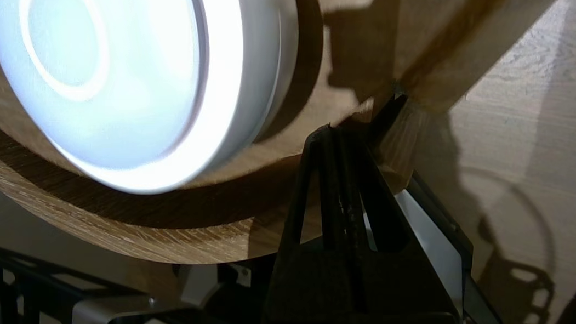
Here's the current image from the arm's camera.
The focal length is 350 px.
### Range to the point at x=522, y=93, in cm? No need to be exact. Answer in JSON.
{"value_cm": 60}

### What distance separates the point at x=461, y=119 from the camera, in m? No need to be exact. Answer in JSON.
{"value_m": 0.66}

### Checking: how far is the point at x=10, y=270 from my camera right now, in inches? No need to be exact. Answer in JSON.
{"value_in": 18}

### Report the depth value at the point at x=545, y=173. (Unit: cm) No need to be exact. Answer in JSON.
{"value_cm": 63}

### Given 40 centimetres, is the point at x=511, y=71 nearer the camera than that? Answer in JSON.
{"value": false}

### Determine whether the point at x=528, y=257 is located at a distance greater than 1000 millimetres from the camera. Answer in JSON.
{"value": false}

